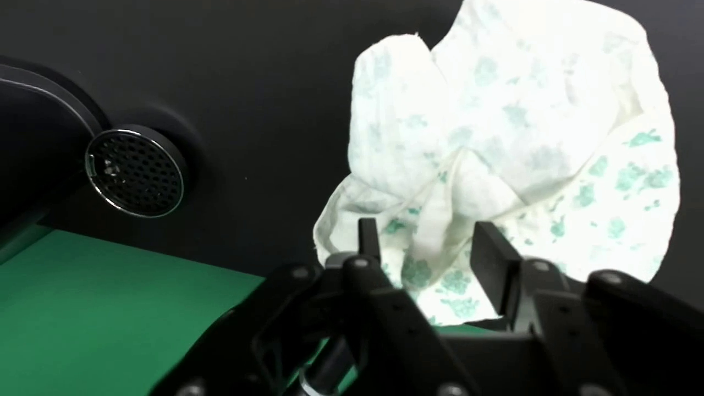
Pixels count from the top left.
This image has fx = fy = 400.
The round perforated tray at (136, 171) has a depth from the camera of 36.3 cm.
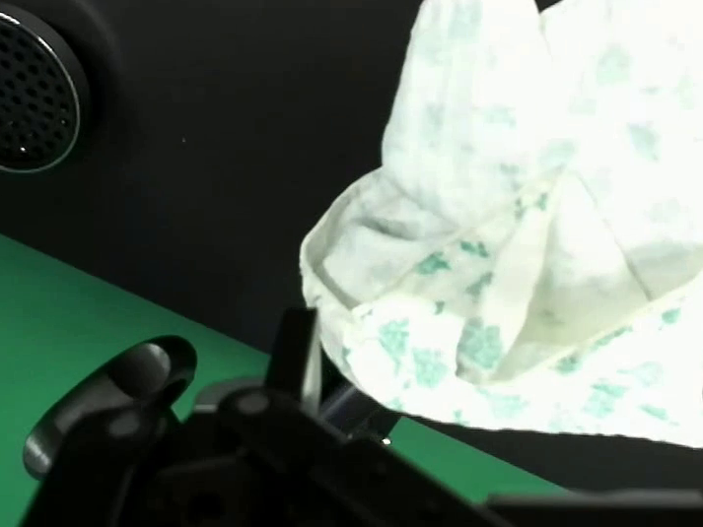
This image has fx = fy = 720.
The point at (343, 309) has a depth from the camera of 23.8 cm.
